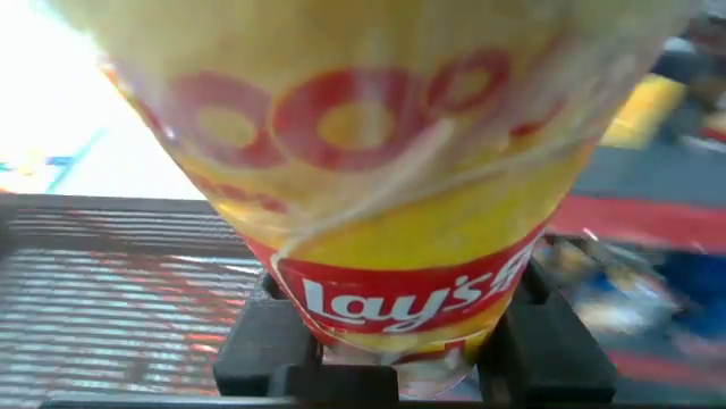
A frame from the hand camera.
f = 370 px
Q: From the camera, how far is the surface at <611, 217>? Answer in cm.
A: 35.1 cm
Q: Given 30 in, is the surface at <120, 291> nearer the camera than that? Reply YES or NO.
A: YES
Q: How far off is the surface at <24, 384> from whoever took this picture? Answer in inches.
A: 15.4 in
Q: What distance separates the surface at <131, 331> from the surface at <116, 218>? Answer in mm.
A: 129 mm
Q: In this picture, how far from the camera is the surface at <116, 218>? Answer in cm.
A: 42.8 cm
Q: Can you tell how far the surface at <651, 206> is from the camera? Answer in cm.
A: 34.1 cm
